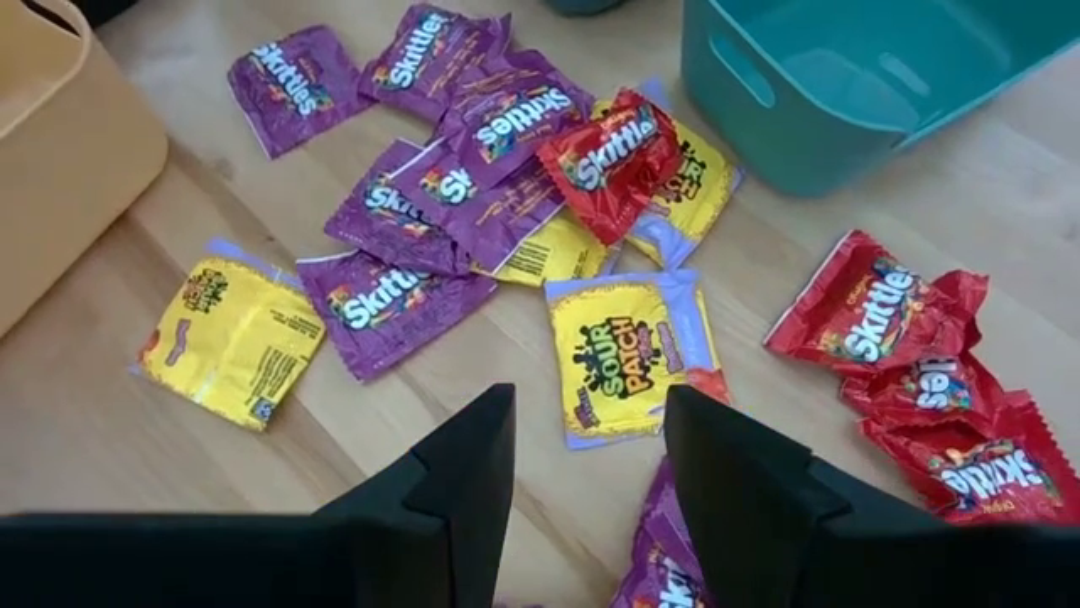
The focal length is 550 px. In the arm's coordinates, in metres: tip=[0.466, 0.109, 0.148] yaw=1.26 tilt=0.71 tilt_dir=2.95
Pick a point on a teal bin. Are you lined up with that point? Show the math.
Teal bin: at (827, 81)
Where the gripper would land if it went straight down: (594, 458)
Error right in the picture ≈ 0.144 m
Error up in the picture ≈ 0.212 m
Picture right, in the arm's axes = (cos(yaw), sin(yaw)) = (cos(1.26), sin(1.26)) = (0.306, 0.952)
Picture up, in the arm's axes = (-sin(yaw), cos(yaw)) = (-0.952, 0.306)
Move = error right * picture right + error up * picture up = 0.144 * (0.306, 0.952) + 0.212 * (-0.952, 0.306) = (-0.158, 0.202) m
Goal = tip + move = (0.466, 0.109) + (-0.158, 0.202) = (0.308, 0.311) m
Distance to move = sqrt((-0.158)^2 + 0.202^2) = 0.256 m
Lined up (within 0.02 m)? 0.256 >= 0.02, so no
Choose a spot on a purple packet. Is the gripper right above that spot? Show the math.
Purple packet: at (294, 78)
Where the gripper would land if it went straight down: (594, 458)
Error right in the picture ≈ -0.173 m
Error up in the picture ≈ 0.221 m
Picture right, in the arm's axes = (cos(yaw), sin(yaw)) = (cos(1.26), sin(1.26)) = (0.306, 0.952)
Picture up, in the arm's axes = (-sin(yaw), cos(yaw)) = (-0.952, 0.306)
Move = error right * picture right + error up * picture up = -0.173 * (0.306, 0.952) + 0.221 * (-0.952, 0.306) = (-0.263, -0.097) m
Goal = tip + move = (0.466, 0.109) + (-0.263, -0.097) = (0.203, 0.012) m
Distance to move = sqrt((-0.263)^2 + (-0.097)^2) = 0.280 m
Lined up (within 0.02 m)? 0.280 >= 0.02, so no
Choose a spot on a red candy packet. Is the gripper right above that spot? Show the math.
Red candy packet: at (613, 159)
Where the gripper would land if it went straight down: (594, 458)
Error right in the picture ≈ 0.013 m
Error up in the picture ≈ 0.135 m
Picture right, in the arm's axes = (cos(yaw), sin(yaw)) = (cos(1.26), sin(1.26)) = (0.306, 0.952)
Picture up, in the arm's axes = (-sin(yaw), cos(yaw)) = (-0.952, 0.306)
Move = error right * picture right + error up * picture up = 0.013 * (0.306, 0.952) + 0.135 * (-0.952, 0.306) = (-0.125, 0.054) m
Goal = tip + move = (0.466, 0.109) + (-0.125, 0.054) = (0.341, 0.163) m
Distance to move = sqrt((-0.125)^2 + 0.054^2) = 0.136 m
Lined up (within 0.02 m)? 0.136 >= 0.02, so no
